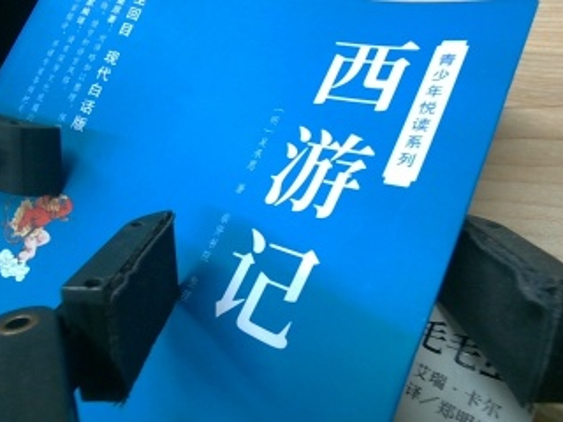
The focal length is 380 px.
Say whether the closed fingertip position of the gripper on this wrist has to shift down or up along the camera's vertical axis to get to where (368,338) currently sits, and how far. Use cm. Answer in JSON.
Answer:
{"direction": "down", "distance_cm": 1.9}

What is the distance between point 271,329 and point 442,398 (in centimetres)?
4.5

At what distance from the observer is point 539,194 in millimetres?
116

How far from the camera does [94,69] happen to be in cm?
15.4

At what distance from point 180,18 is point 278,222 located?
0.308ft

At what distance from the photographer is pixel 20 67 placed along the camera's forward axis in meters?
0.168

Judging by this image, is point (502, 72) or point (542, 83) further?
point (542, 83)

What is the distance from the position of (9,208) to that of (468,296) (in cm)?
16.1

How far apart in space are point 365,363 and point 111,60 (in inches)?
5.72

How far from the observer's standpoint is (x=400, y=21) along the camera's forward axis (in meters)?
0.096

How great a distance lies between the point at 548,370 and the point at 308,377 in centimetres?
4.2

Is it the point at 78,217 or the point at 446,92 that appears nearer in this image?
the point at 446,92

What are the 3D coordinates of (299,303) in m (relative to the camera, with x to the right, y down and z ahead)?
(0.004, 0.020, 0.085)

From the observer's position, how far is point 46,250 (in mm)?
126

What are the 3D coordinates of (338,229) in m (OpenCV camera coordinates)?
(0.013, 0.004, 0.085)

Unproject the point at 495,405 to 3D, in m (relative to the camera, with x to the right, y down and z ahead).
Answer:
(0.044, 0.040, 0.078)

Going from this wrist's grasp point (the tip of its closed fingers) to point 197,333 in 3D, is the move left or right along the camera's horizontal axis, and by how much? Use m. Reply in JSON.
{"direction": "left", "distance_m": 0.027}

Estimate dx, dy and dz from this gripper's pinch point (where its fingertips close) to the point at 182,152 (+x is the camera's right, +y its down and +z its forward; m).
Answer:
(-0.038, -0.024, 0.004)

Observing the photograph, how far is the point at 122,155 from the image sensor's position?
0.128 metres

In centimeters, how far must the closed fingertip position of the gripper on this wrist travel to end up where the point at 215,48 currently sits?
7.1

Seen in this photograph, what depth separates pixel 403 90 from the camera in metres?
0.089

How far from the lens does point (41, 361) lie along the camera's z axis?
0.052 metres

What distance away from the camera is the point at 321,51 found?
4.17 inches

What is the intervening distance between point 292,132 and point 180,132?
0.140 ft
